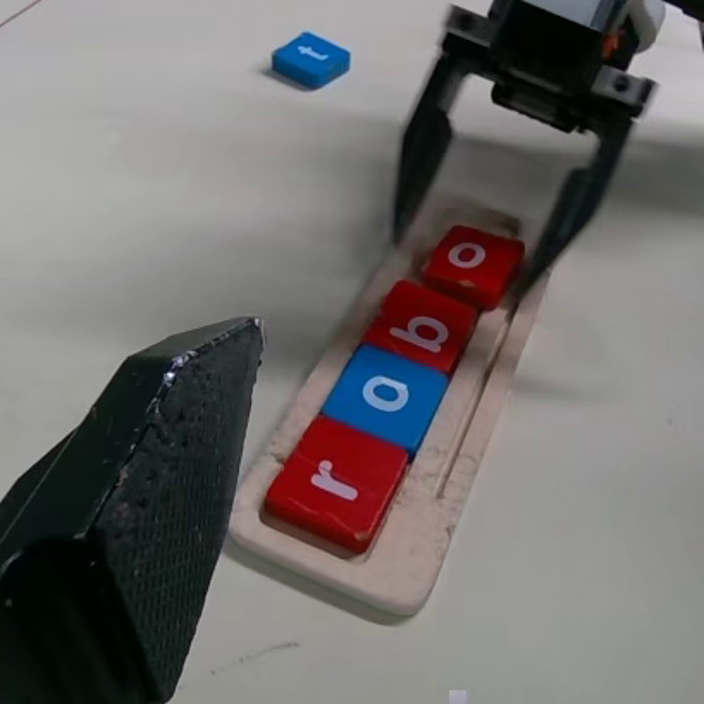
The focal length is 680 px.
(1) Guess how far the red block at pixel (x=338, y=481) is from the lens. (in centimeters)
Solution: 20.0
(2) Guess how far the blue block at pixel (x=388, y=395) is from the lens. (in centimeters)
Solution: 22.4
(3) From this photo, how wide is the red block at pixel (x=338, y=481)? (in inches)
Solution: 1.3
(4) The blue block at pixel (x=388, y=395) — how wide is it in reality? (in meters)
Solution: 0.033
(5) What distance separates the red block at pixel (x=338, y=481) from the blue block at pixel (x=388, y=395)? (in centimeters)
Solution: 3.5
